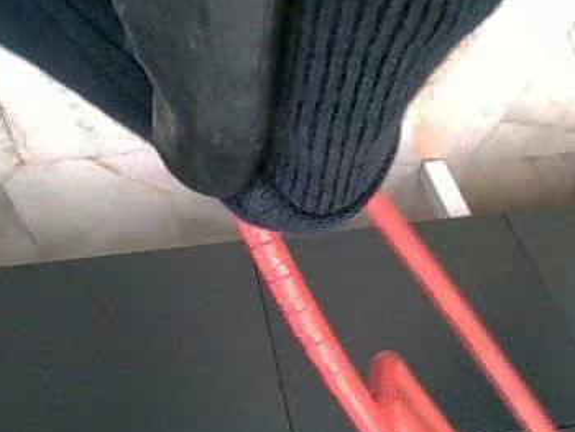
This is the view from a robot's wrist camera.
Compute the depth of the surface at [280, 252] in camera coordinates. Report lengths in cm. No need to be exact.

19 cm

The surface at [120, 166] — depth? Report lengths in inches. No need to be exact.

39 in

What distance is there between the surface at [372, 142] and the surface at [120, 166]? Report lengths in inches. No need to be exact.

38 in

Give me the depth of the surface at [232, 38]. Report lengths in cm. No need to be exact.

6 cm

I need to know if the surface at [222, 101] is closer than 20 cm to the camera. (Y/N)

Y

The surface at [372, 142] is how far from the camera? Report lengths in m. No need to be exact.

0.07 m

